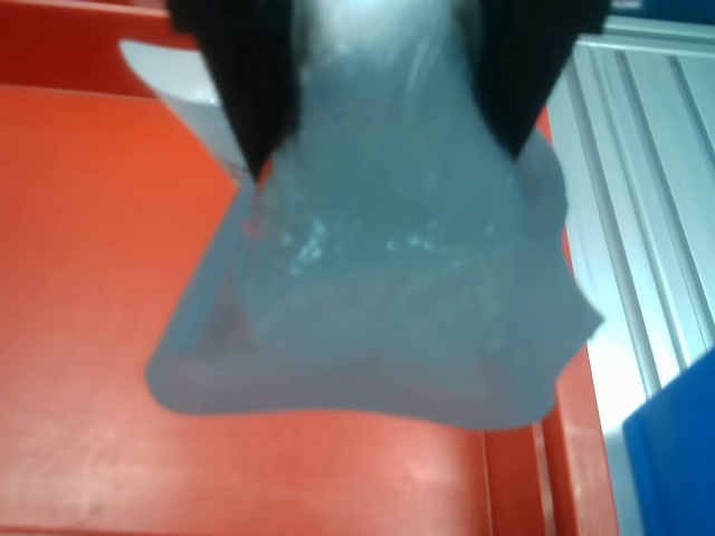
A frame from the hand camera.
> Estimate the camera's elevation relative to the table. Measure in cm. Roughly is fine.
31
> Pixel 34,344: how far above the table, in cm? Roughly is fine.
0
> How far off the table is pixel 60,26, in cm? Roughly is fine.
5
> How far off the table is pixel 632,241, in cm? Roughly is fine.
0
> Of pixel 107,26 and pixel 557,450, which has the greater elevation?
pixel 557,450
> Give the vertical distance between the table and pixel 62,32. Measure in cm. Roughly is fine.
4
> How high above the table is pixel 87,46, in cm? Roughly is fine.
4
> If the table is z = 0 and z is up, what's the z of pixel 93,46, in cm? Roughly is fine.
4
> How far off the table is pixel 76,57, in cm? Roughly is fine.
3
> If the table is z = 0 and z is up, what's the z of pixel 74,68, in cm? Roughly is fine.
2
